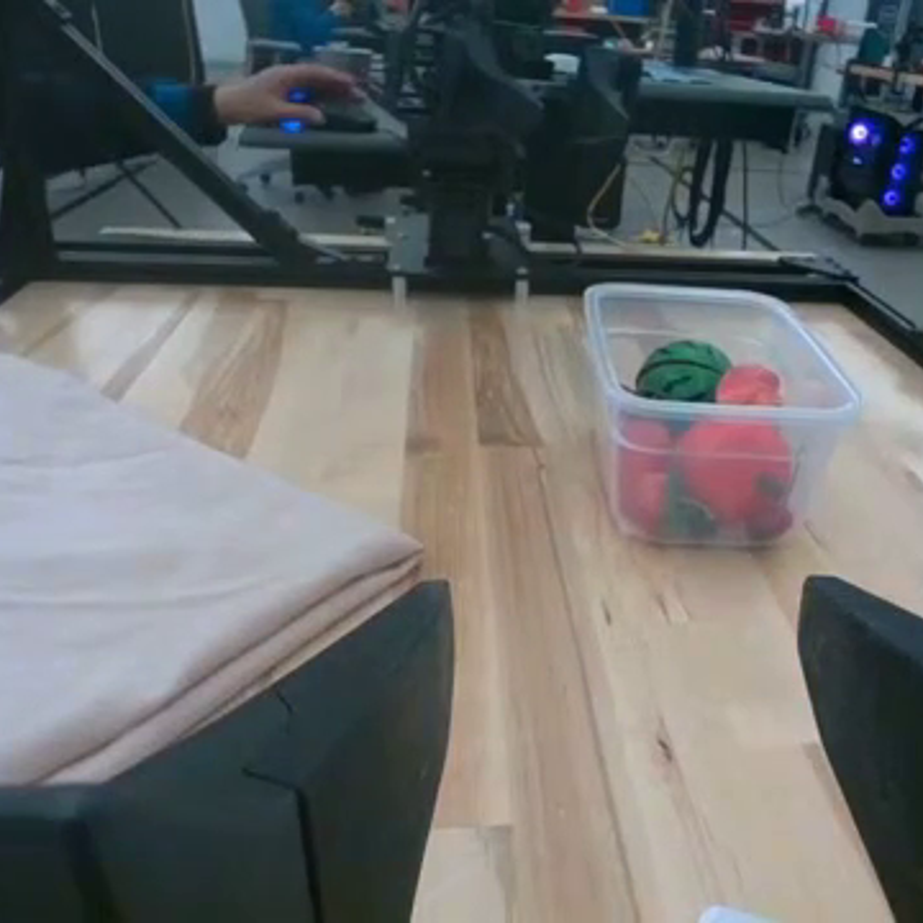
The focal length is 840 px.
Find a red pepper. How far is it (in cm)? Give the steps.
Position in the image: (737, 465)
Edges: (683, 471), (793, 471)
Apparent span = 793 - 683 = 110 px
True span ~ 5.1 cm
Depth = focal length * true span / apparent span = 840 * 5.1 / 110 = 38.9 cm
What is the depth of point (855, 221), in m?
4.528
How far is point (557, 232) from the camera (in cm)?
111.9
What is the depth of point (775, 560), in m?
0.415
